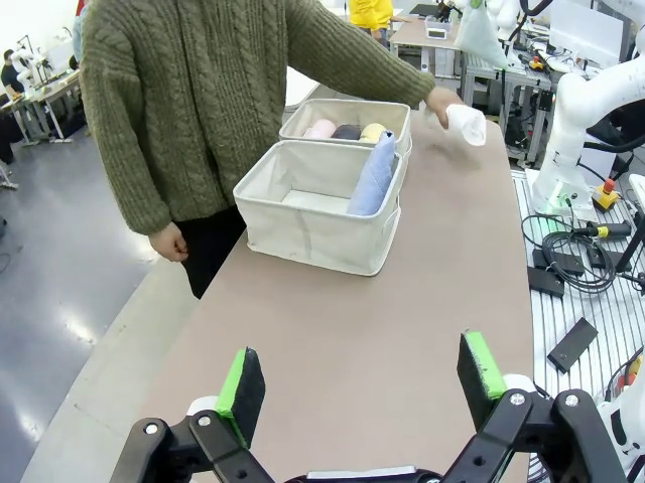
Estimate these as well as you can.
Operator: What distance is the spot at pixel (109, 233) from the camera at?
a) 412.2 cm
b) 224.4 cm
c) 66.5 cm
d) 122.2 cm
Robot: b)
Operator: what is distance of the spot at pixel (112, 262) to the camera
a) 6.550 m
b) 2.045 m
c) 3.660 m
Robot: b)
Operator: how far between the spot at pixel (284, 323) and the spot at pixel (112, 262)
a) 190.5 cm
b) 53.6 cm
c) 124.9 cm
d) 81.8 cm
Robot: a)
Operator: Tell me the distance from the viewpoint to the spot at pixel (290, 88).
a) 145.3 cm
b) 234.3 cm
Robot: a)
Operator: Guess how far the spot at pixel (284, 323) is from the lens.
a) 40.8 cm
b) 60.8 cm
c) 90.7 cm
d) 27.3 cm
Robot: b)
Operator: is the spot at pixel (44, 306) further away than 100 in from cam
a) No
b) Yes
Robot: a)
